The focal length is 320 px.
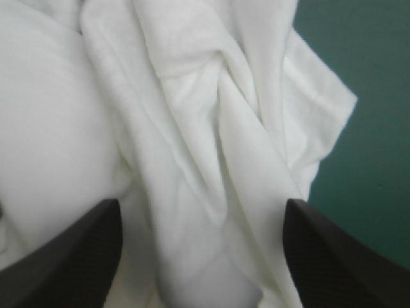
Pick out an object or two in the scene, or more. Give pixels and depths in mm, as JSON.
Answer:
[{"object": "T-shirt", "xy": [193, 128], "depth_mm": 144}]

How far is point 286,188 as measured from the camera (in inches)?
5.52

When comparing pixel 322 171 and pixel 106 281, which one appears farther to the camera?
pixel 322 171

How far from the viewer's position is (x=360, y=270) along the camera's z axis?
0.238 ft

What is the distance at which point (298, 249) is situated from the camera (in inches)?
4.14

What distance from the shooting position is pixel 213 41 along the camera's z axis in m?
0.142

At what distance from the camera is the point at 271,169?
0.142 meters

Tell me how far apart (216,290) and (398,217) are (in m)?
0.107

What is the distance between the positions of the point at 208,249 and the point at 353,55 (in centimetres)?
11.9

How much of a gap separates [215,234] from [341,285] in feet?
0.241

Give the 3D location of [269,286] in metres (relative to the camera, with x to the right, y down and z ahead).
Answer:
(0.030, 0.067, 0.143)

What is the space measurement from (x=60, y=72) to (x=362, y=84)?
143 millimetres

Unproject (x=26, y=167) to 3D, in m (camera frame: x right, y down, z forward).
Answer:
(-0.067, 0.011, 0.121)

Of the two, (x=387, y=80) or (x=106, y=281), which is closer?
(x=106, y=281)

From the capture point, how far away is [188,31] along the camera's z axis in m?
0.136

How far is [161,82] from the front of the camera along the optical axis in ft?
0.444

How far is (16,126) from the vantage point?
122 millimetres
